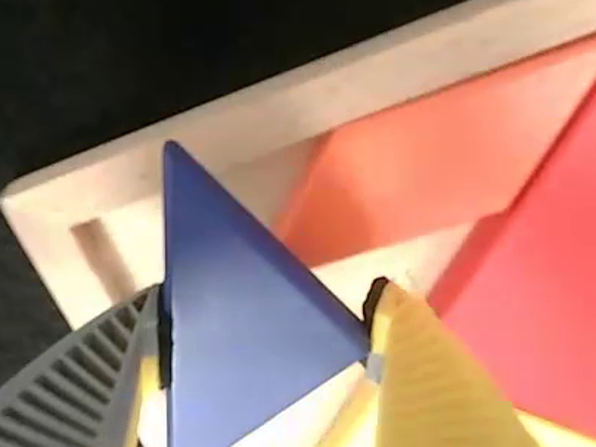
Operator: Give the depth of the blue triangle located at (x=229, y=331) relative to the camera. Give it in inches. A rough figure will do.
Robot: 4 inches
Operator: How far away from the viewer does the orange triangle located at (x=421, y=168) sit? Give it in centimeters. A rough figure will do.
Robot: 12 centimeters
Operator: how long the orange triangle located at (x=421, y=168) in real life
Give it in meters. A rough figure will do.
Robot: 0.05 meters
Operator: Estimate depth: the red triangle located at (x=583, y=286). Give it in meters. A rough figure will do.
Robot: 0.13 meters
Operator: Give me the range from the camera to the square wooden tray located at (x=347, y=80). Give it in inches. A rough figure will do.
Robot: 4 inches
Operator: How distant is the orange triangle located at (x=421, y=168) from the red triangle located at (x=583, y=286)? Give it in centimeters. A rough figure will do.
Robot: 4 centimeters
